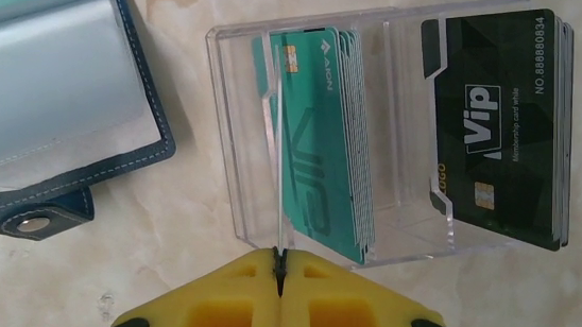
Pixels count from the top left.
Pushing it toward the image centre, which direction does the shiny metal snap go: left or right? right
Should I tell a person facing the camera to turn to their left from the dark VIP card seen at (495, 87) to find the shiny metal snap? no
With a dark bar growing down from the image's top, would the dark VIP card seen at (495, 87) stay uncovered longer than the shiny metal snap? no
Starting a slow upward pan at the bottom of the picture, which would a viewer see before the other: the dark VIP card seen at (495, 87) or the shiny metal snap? the shiny metal snap
